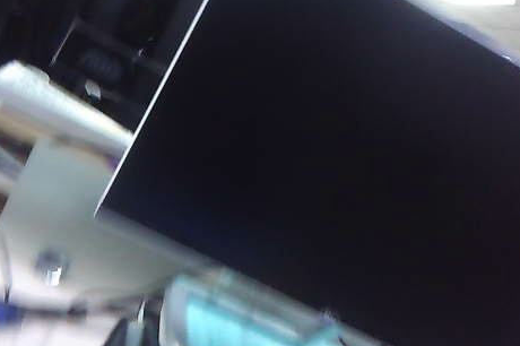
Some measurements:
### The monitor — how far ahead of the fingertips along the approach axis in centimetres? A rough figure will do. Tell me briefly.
About 35 cm along the axis.

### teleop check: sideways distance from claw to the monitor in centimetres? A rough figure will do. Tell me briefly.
Looks like 16 cm to the right.

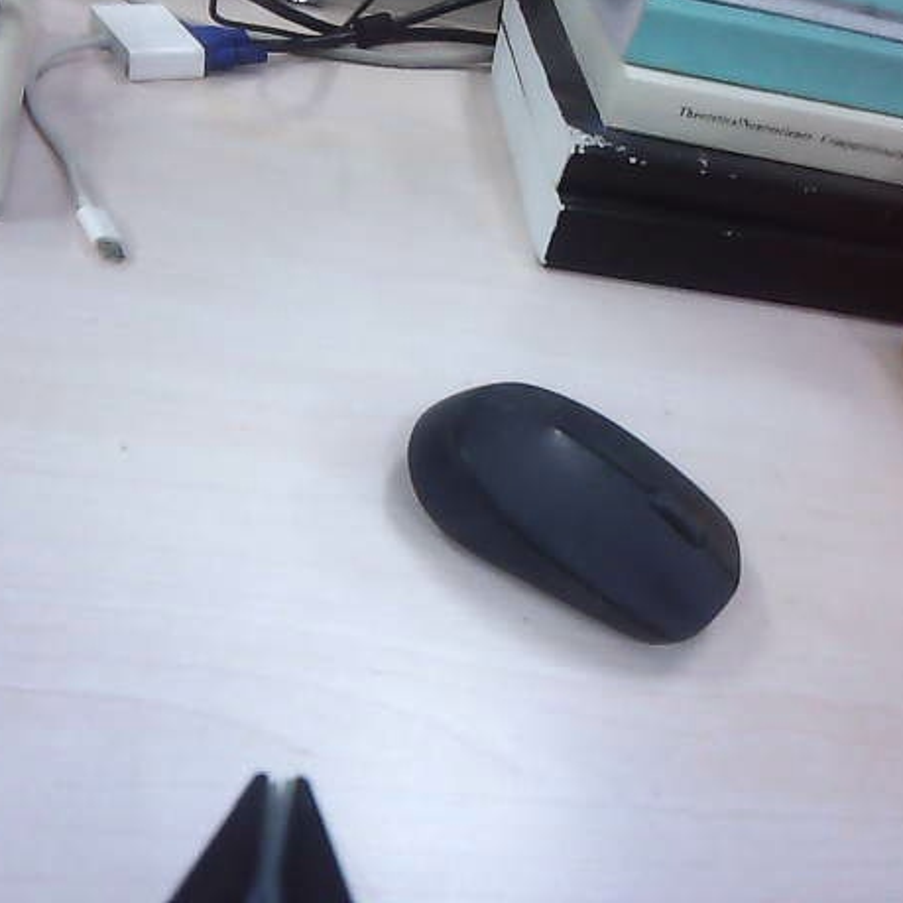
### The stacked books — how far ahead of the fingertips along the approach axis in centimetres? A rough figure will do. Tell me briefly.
About 31 cm along the axis.

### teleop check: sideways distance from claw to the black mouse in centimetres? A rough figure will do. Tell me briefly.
Looks like 6 cm to the right.

